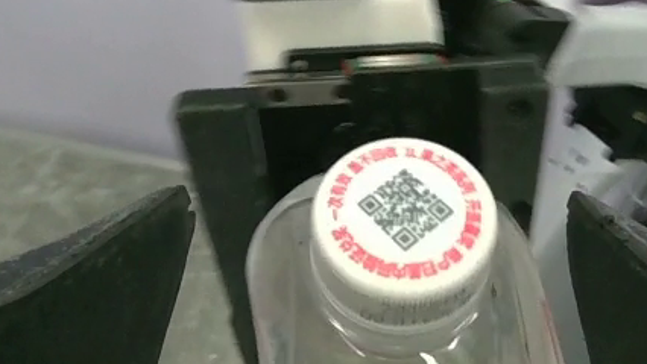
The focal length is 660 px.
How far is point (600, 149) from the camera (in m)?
0.53
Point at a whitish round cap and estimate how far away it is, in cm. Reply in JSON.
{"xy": [403, 207], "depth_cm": 10.0}
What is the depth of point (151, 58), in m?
0.83
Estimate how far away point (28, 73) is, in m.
0.85
